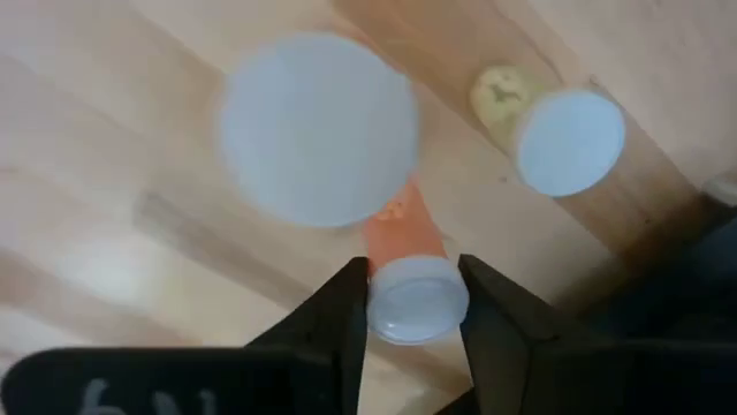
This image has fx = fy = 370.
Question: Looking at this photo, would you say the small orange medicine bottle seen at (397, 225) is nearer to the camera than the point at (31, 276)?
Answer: Yes

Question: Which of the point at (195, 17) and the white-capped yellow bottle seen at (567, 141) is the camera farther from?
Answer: The point at (195, 17)

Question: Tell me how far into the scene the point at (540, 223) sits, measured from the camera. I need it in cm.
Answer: 17.2 centimetres

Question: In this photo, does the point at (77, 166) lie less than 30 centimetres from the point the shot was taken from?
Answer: Yes

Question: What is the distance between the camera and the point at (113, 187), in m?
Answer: 0.162 metres

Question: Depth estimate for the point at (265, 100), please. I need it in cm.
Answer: 8.1 centimetres

